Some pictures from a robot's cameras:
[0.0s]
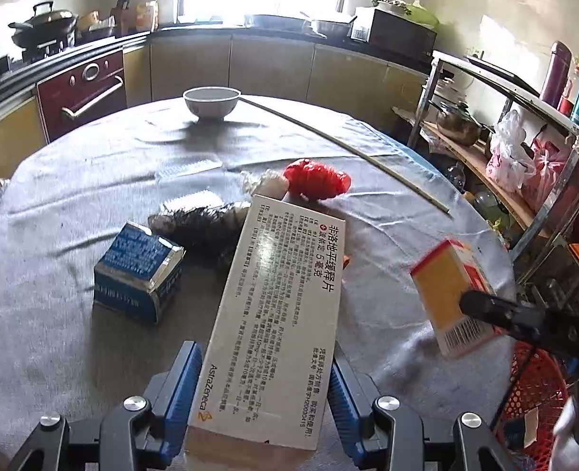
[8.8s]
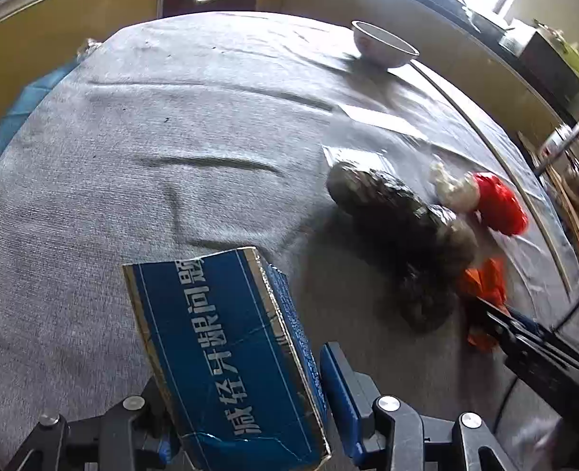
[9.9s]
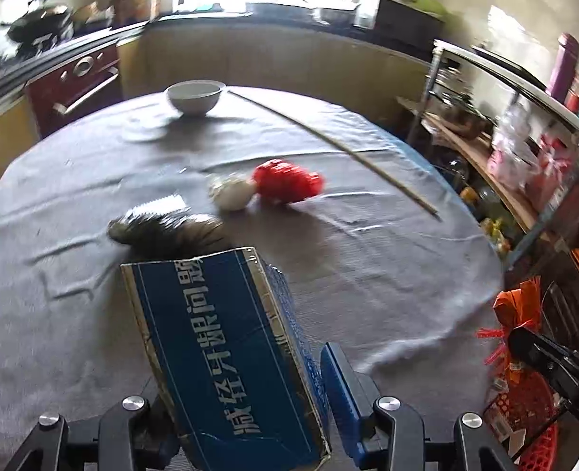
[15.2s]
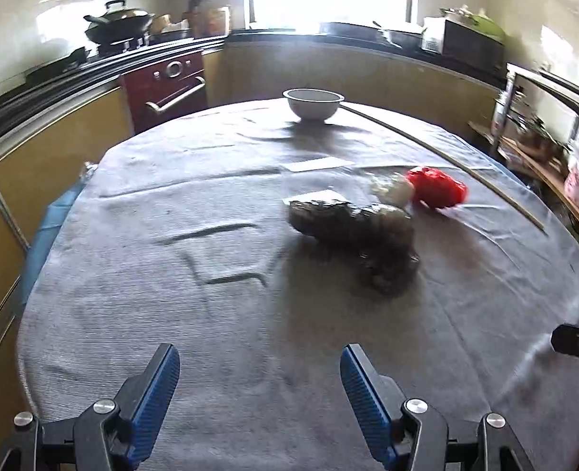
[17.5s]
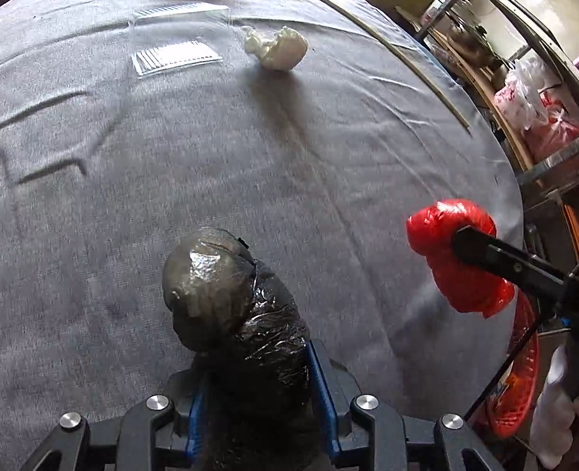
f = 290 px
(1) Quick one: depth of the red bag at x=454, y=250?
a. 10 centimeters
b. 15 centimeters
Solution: b
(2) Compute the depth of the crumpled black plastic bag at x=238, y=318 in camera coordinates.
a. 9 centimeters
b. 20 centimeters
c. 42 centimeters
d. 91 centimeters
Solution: a
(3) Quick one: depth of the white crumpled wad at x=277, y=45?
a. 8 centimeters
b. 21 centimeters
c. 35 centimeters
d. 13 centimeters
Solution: b
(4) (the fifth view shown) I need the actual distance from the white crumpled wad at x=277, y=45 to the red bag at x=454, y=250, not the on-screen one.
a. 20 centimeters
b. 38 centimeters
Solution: a
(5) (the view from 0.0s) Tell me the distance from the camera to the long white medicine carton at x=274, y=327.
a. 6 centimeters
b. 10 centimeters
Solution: b
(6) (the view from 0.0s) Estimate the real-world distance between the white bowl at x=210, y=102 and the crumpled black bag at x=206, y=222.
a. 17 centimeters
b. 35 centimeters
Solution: b
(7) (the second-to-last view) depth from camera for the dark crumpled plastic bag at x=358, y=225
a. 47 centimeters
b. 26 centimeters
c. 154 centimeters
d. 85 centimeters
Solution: b
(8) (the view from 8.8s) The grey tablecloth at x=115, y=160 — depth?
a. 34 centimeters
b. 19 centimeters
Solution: b
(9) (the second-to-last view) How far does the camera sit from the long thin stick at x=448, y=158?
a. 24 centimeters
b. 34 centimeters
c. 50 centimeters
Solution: c
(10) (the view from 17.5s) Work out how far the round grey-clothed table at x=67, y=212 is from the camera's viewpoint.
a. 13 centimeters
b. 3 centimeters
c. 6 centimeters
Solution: a
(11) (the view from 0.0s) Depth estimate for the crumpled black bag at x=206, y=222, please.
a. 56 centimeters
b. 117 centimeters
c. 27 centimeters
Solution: c
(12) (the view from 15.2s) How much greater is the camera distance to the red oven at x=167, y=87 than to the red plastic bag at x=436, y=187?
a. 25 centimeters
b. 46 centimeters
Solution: b
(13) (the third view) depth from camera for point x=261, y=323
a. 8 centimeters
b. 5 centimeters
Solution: a
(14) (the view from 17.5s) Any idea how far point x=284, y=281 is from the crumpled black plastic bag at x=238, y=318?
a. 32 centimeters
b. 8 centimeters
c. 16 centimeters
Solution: b
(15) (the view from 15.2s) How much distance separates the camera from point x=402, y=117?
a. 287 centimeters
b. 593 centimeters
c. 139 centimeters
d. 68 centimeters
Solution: d
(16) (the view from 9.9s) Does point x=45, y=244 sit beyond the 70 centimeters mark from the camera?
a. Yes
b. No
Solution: b
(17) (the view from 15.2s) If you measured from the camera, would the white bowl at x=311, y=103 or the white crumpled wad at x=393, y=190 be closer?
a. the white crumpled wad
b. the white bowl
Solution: a
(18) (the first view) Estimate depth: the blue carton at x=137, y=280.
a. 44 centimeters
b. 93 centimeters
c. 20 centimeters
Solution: c
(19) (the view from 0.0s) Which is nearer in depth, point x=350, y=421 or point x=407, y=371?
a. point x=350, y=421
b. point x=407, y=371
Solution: a
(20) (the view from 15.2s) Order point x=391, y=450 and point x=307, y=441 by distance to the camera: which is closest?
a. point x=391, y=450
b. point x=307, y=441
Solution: a
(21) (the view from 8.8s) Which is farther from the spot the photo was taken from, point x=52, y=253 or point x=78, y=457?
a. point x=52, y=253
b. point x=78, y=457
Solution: a
